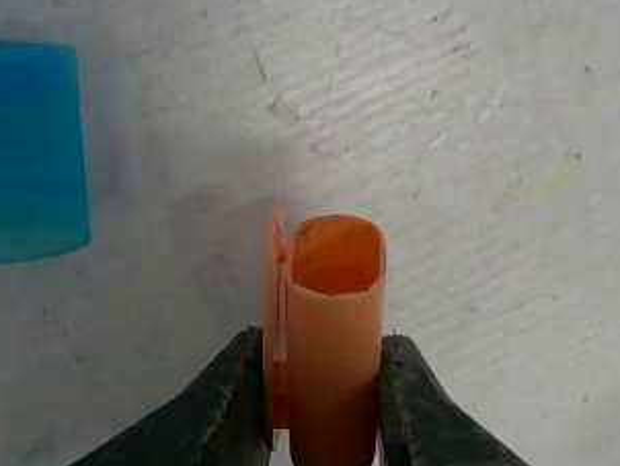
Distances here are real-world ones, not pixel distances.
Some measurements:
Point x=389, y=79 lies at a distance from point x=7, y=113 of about 6.4 cm.
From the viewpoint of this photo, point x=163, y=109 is 13.6 cm away.
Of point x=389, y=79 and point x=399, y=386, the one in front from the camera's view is point x=399, y=386.
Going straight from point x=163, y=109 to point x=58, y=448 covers 6.8 cm.
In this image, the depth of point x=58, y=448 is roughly 15.4 cm.
